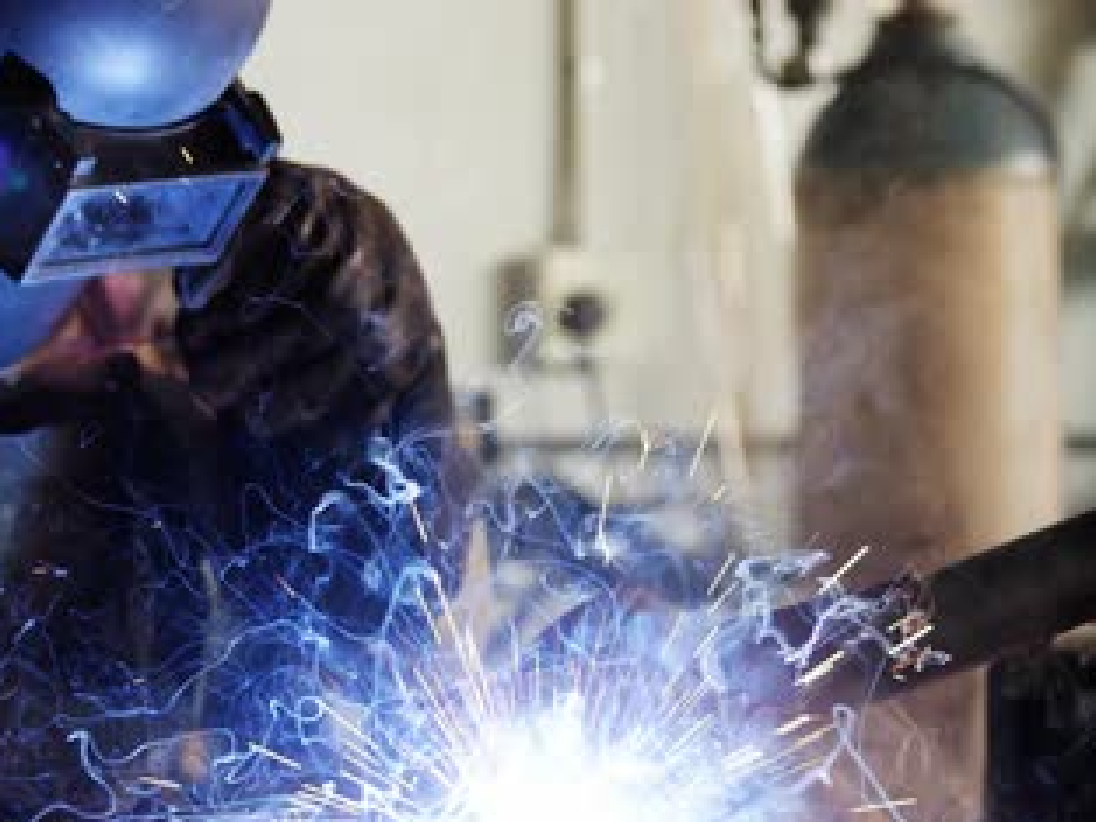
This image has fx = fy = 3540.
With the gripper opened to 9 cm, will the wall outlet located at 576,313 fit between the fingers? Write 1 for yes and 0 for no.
0
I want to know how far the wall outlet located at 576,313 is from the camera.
3357 mm
